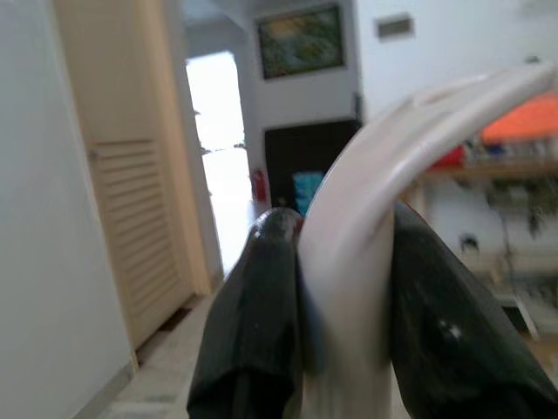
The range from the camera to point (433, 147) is 0.06 m.
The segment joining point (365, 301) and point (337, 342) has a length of 0.01 m.
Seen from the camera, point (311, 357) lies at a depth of 0.07 m.
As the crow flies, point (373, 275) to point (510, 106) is 0.04 m.
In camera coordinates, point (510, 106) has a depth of 0.07 m.
